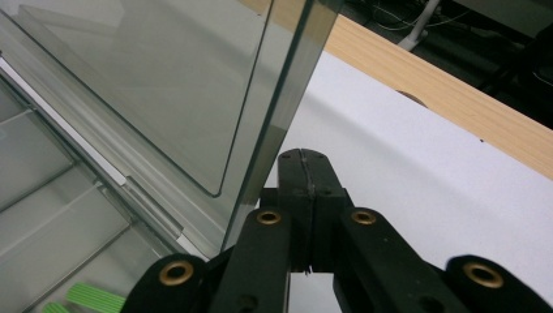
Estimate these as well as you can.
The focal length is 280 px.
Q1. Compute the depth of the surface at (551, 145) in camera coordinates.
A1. 23.8 centimeters

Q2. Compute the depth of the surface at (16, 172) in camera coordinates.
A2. 12.5 centimeters

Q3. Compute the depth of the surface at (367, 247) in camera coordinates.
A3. 5.9 centimeters

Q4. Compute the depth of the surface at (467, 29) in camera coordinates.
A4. 156.9 centimeters

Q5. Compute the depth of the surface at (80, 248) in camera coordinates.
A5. 11.5 centimeters

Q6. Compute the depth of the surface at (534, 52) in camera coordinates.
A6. 75.2 centimeters

